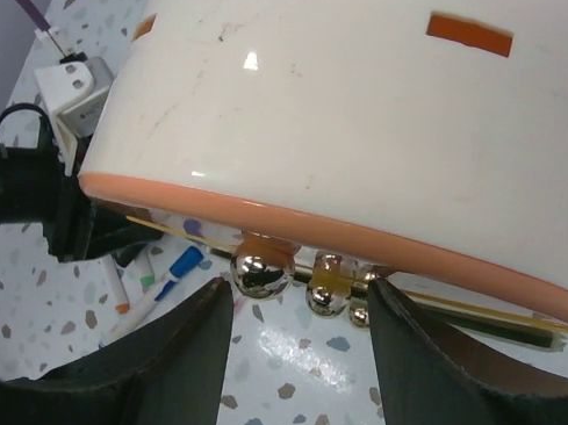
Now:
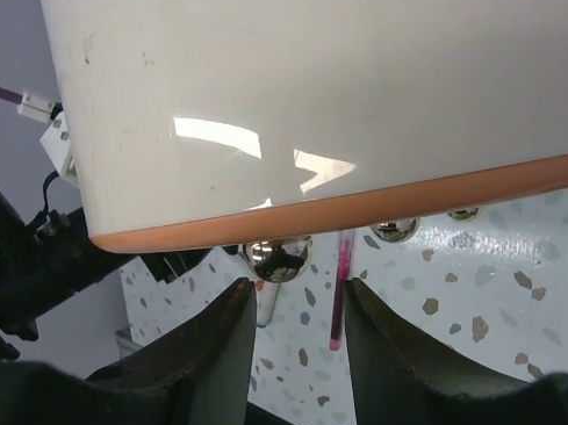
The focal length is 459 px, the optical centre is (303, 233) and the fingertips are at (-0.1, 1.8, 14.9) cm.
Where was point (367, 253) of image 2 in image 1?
[248, 321]
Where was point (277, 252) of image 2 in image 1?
[264, 272]
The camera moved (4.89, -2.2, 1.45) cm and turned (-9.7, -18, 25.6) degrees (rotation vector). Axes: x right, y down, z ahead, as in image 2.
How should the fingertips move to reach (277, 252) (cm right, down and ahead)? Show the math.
In image 1: (264, 272)
Lens distortion: small
With the camera's turn undone = (264, 272) rotated by (9.7, 18, -25.6) degrees = (409, 177)
Parallax in x = 409 - 277 = 132 px
Pixels from centre = 409 - 303 = 106 px
Depth = (focal length * move right - pixels from centre * move ahead) / parallax = (459 * 4.89 - 106 * 1.45) / 132 = (2244.51 - 153.7) / 132 = 2090.81 / 132 = 15.8 cm
Right of the camera = (x - centre x) * depth / focal length = (277 - 303) * 15.8 / 459 = -0.9 cm
Down from the camera = (y - centre y) * depth / focal length = (252 - 233) * 15.8 / 459 = 0.7 cm
Offset = (right, down, depth) - fingertips = (-0.9, 0.7, 15.8) - (-0.1, 1.8, 14.9) = (-0.8, -1.1, 0.9) cm
Is that point where the fingertips would close? maybe
